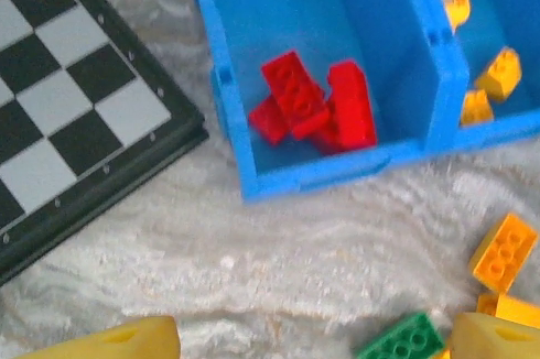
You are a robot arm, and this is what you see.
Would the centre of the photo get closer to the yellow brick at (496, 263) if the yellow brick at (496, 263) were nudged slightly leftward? yes
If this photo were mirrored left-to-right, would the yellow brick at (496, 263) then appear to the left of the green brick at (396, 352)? yes
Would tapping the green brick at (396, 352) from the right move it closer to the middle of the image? yes
